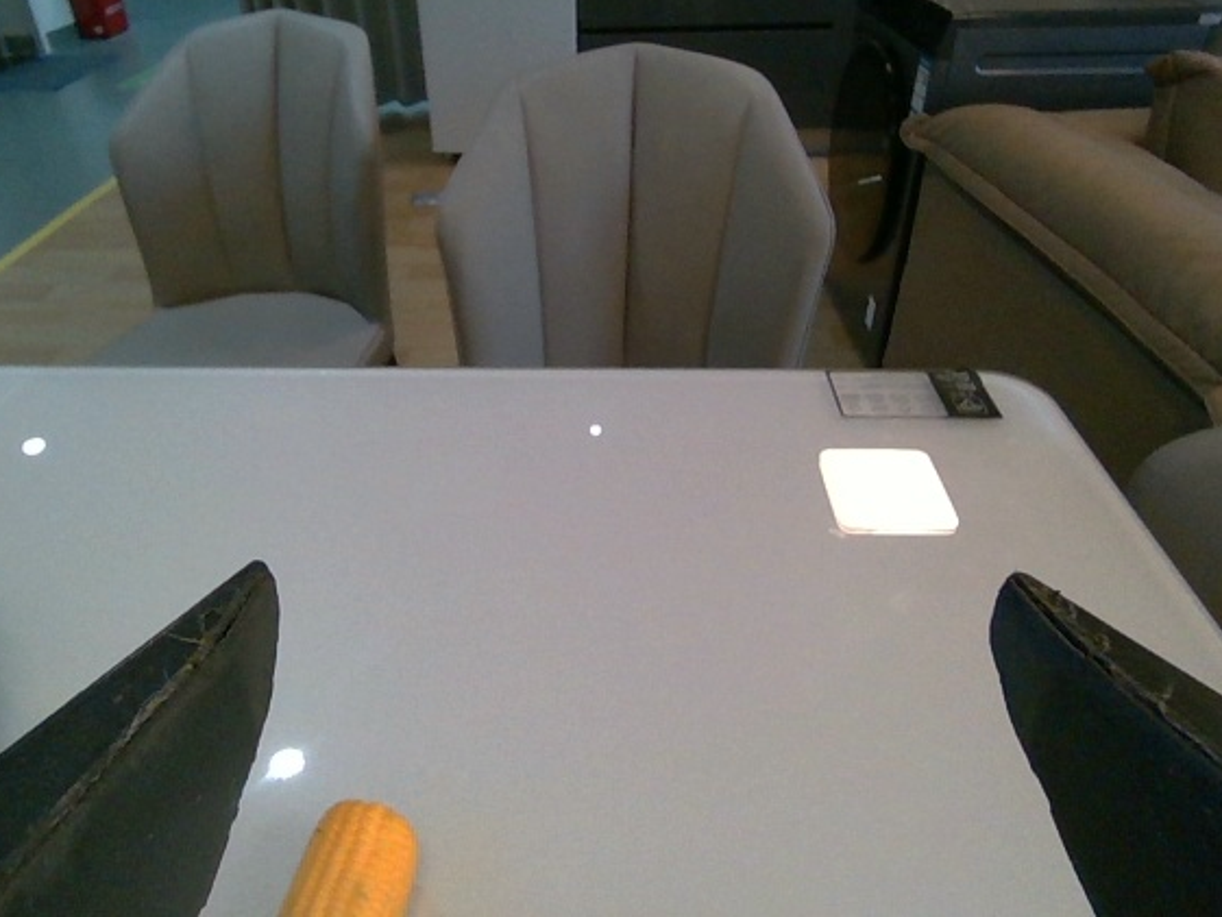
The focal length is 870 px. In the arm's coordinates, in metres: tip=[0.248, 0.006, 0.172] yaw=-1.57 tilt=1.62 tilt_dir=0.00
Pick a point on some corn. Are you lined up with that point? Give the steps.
Corn: pixel (356, 872)
Where the gripper would land if lowered vertically: below the image
Error right in the image ~ -0.104 m
Error up in the image ~ 0.156 m
Image right, in the arm's axes = (cos(yaw), sin(yaw)) = (cos(-1.57), sin(-1.57)) = (0.001, -1.000)
Image up, in the arm's axes = (-sin(yaw), cos(yaw)) = (1.000, 0.001)
Move = error right * image right + error up * image up = -0.104 * (0.001, -1.000) + 0.156 * (1.000, 0.001) = (0.156, 0.104) m
Goal = tip + move = (0.248, 0.006) + (0.156, 0.104) = (0.404, 0.110) m
Distance to move = sqrt(0.156**2 + 0.104**2) = 0.187 m
Lined up (within 0.02 m)? 0.187 >= 0.02, so no
